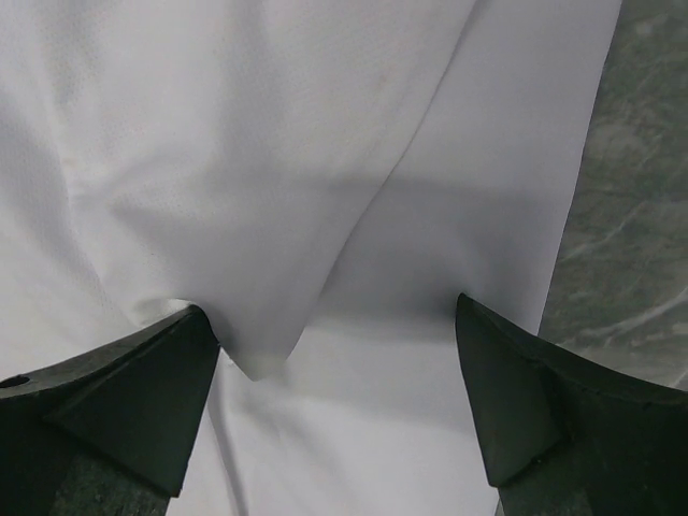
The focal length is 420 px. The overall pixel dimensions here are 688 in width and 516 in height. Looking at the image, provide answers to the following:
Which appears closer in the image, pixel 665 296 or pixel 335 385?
pixel 665 296

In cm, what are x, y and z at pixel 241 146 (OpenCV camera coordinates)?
(-3.3, -3.3, 12.7)

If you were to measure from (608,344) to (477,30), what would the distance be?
0.381 ft

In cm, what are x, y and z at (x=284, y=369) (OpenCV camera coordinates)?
(-2.7, 4.6, 17.0)

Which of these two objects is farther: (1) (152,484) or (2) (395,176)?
(2) (395,176)

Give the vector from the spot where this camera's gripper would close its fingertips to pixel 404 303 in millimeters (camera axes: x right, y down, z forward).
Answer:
(24, -2, 1)

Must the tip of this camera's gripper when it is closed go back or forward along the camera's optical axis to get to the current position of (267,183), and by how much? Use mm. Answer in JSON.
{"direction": "back", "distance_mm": 18}

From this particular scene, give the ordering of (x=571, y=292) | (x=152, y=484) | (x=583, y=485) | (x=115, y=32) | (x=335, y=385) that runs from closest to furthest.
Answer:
(x=583, y=485) < (x=152, y=484) < (x=115, y=32) < (x=571, y=292) < (x=335, y=385)

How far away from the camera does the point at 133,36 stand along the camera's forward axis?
122mm

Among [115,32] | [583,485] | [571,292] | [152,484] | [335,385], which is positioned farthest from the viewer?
[335,385]

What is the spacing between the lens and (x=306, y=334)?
16.2 cm

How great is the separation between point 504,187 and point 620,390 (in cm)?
7.5

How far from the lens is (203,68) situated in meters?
0.120

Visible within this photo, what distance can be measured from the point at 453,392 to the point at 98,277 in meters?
0.141

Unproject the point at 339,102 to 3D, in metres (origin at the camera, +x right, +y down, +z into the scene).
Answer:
(-0.004, -0.044, 0.121)

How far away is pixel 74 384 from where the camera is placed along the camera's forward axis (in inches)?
2.91

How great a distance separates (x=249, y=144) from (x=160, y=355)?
6.5 cm

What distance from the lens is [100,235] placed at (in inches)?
5.69

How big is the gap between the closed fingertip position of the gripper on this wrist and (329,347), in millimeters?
22

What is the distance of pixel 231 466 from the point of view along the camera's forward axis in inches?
7.71

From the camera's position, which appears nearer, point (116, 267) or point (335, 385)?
point (116, 267)

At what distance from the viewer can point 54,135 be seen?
135 mm

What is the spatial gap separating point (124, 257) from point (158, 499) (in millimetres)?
80

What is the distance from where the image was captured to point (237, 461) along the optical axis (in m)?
0.195

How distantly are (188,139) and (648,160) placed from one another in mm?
138

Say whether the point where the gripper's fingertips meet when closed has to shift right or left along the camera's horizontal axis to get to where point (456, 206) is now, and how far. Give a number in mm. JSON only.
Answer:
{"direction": "right", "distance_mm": 38}

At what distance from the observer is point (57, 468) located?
0.221 ft
